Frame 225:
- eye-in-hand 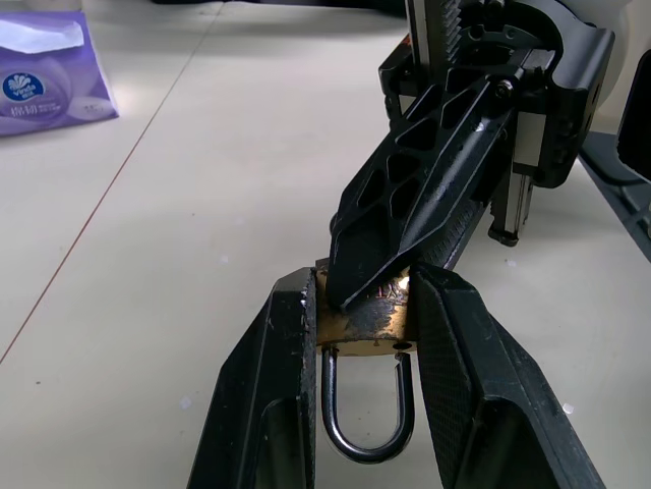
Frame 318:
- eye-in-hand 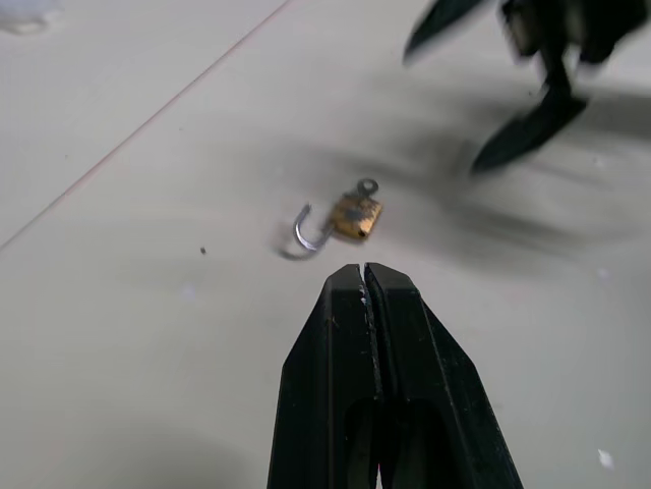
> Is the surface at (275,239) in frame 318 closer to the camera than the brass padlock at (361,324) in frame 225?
No.
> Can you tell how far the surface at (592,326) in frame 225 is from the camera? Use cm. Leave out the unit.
21.9
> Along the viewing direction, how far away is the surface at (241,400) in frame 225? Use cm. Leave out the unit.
6.0
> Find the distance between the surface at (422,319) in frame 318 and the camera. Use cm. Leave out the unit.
7.0
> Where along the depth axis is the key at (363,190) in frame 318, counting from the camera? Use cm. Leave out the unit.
22.9
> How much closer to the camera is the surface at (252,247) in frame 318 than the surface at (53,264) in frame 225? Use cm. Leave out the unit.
4.2
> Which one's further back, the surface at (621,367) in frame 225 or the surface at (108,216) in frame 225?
surface at (108,216) in frame 225
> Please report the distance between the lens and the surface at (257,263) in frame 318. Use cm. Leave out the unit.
19.6
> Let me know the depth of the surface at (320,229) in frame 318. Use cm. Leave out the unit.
21.1
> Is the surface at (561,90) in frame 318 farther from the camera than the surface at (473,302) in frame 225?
Yes.
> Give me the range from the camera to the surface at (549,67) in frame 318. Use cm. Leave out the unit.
19.6
